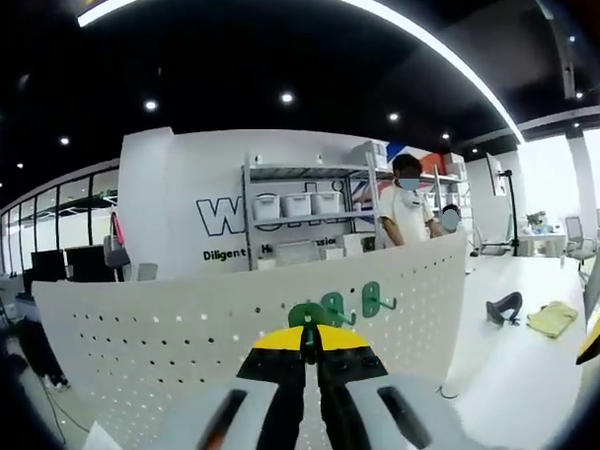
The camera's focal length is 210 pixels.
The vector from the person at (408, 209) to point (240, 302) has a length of 157.3 centimetres.
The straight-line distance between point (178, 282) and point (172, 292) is 1.2 centimetres.
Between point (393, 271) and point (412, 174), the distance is 153.7 centimetres.
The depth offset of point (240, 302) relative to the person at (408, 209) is -128.3 centimetres.
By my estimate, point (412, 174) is 147.1 centimetres from the camera.
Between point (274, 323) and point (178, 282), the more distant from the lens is point (274, 323).
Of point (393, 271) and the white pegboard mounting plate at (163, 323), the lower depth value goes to the white pegboard mounting plate at (163, 323).
